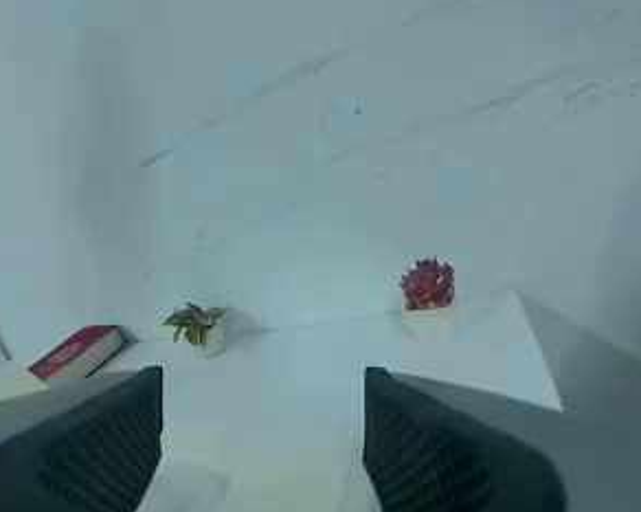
In this image, the depth of pixel x=152, y=49 is roughly 349 millimetres.
Between pixel x=266, y=427 and pixel x=91, y=313, the one that comes first in depth is pixel x=266, y=427.
Pixel x=352, y=423 appears at a camera distance of 299 millimetres.
Relative to the camera, pixel x=501, y=352 sits at a depth of 301 millimetres.
Given pixel x=135, y=115 and pixel x=402, y=442, the farther one from the lens is pixel x=135, y=115.
Pixel x=91, y=313 lies at a distance from pixel x=402, y=442 of about 760 millimetres.
